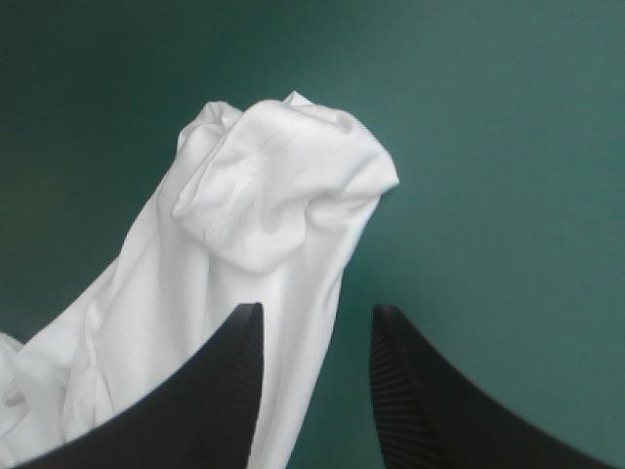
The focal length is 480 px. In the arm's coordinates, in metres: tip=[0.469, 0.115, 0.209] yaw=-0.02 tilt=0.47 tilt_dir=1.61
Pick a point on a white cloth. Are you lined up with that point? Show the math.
White cloth: at (259, 210)
Going straight down, the gripper lands at: (319, 302)
Offset right in the image ≈ -0.028 m
Offset up in the image ≈ 0.042 m
Image right, in the arm's axes = (cos(yaw), sin(yaw)) = (cos(-0.02), sin(-0.02)) = (1.000, -0.020)
Image up, in the arm's axes = (-sin(yaw), cos(yaw)) = (0.020, 1.000)
Move = offset right * image right + offset up * image up = -0.028 * (1.000, -0.020) + 0.042 * (0.020, 1.000) = (-0.027, 0.043) m
New position = tip + move = (0.469, 0.115) + (-0.027, 0.043) = (0.442, 0.158) m
Length of the move = sqrt((-0.027)^2 + 0.043^2) = 0.051 m
Lined up (within 0.02 m)? 0.051 >= 0.02, so no
